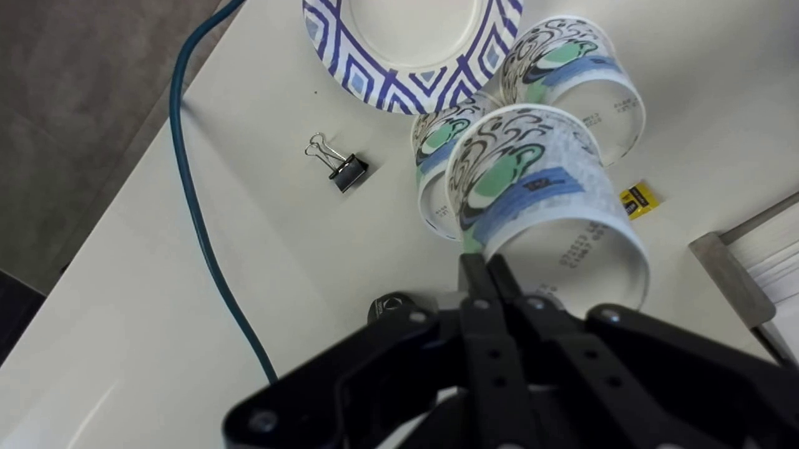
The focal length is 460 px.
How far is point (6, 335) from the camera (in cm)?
168.7
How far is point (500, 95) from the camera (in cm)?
37.5
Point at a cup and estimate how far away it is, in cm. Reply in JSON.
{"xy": [537, 207], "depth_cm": 16.6}
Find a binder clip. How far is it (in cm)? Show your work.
Pixel: (351, 167)
Edges: (313, 135), (356, 180)
Size in the image = √((356 - 313)² + (180 - 135)²) = 62 px
Physical size ≈ 5.7 cm
Distance from the camera = focal length · physical size / size in the image = 460 · 5.7 / 62 = 42.3 cm
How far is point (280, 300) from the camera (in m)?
0.534
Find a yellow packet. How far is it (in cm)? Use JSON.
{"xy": [639, 201], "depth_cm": 41.2}
